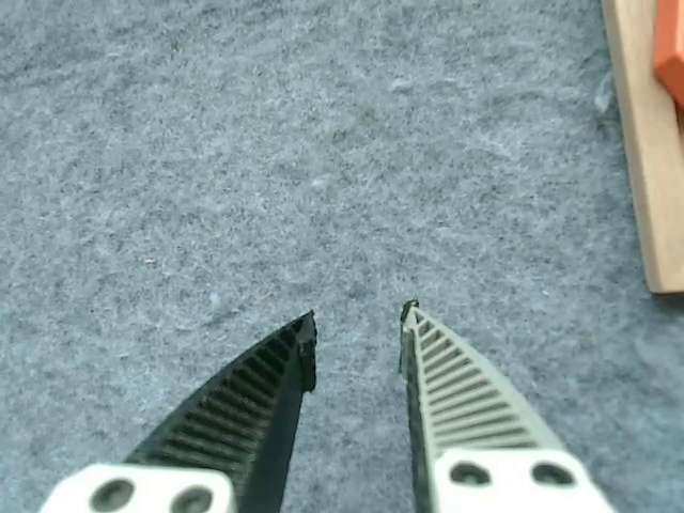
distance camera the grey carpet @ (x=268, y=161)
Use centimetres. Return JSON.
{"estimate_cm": 15.4}
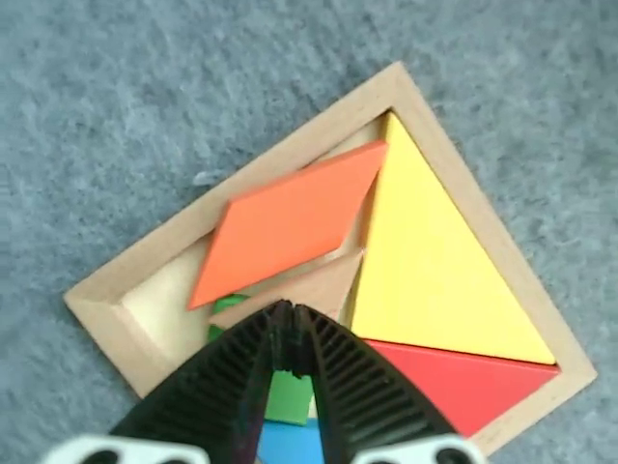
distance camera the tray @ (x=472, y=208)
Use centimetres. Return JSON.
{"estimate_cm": 13.3}
